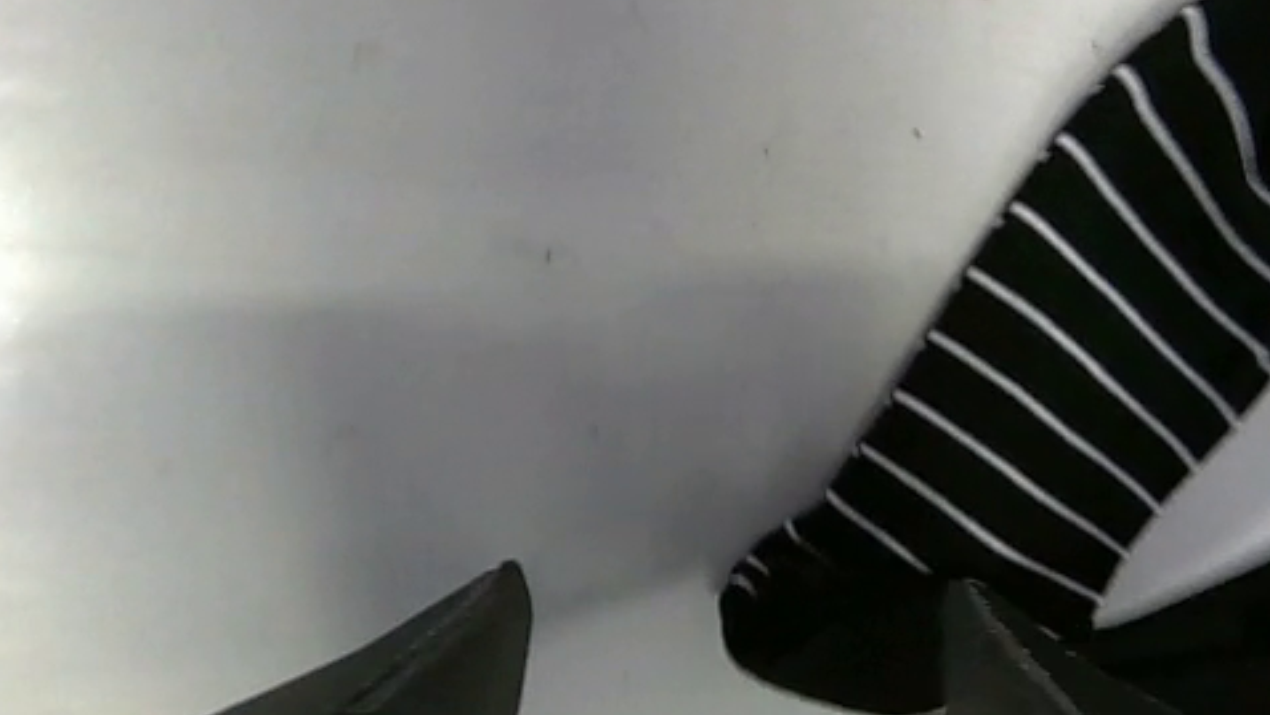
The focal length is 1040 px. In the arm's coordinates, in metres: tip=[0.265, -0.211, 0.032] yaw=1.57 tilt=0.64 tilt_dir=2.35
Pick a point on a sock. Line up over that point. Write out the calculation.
Sock: at (1154, 269)
Spot straight below the gripper: (668, 525)
Error right in the picture ≈ 0.091 m
Error up in the picture ≈ 0.034 m
Picture right, in the arm's axes = (cos(yaw), sin(yaw)) = (cos(1.57), sin(1.57)) = (0.001, 1.000)
Picture up, in the arm's axes = (-sin(yaw), cos(yaw)) = (-1.000, 0.001)
Move = error right * picture right + error up * picture up = 0.091 * (0.001, 1.000) + 0.034 * (-1.000, 0.001) = (-0.034, 0.091) m
Goal = tip + move = (0.265, -0.211) + (-0.034, 0.091) = (0.231, -0.120) m
Length of the move = sqrt((-0.034)^2 + 0.091^2) = 0.097 m
Lined up already (within 0.02 m)? 0.097 >= 0.02, so no
